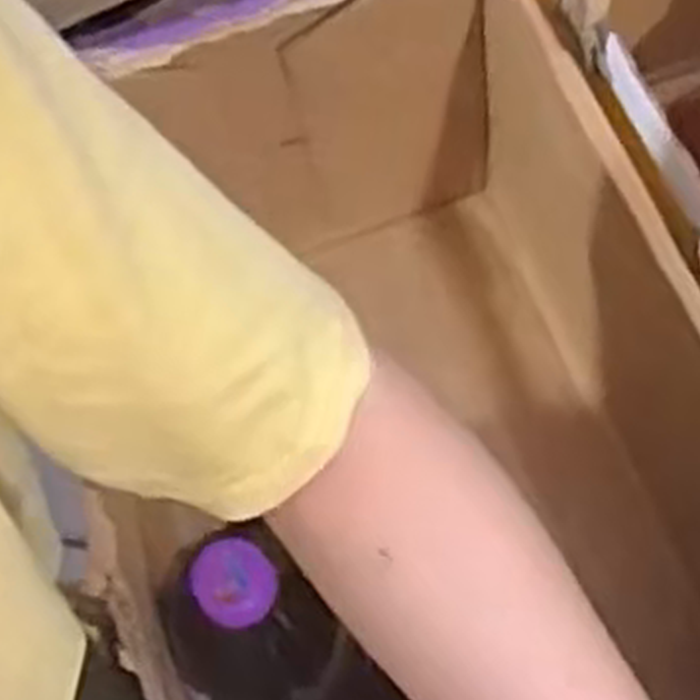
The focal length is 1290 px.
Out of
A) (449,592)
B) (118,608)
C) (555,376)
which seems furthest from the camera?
(555,376)

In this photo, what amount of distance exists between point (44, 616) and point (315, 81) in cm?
39.2

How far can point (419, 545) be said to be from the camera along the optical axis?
0.380m

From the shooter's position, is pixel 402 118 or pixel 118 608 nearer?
pixel 118 608

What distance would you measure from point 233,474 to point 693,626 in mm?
349

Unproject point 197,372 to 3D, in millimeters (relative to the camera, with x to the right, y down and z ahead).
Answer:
(-39, 6, 336)

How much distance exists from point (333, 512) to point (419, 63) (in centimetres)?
34.1

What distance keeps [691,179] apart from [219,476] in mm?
267

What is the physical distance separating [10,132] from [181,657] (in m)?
0.304

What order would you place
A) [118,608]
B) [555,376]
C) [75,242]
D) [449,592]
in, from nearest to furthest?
[75,242]
[449,592]
[118,608]
[555,376]

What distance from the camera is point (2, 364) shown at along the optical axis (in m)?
0.306

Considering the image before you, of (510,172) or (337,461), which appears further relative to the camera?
(510,172)

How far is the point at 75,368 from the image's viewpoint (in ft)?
1.048

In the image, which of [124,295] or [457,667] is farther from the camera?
[457,667]

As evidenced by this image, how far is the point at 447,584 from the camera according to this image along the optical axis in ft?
1.240

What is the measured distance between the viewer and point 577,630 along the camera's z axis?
380 millimetres

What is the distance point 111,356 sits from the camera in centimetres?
32.2

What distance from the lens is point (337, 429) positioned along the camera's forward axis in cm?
37.6

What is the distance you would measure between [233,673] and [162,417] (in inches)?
8.13

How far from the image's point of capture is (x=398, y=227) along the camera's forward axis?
0.779 m

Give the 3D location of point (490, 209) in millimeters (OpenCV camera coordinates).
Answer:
(85, -84, 771)

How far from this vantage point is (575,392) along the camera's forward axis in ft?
2.371

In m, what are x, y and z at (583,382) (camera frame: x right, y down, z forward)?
(0.132, 0.018, 0.722)
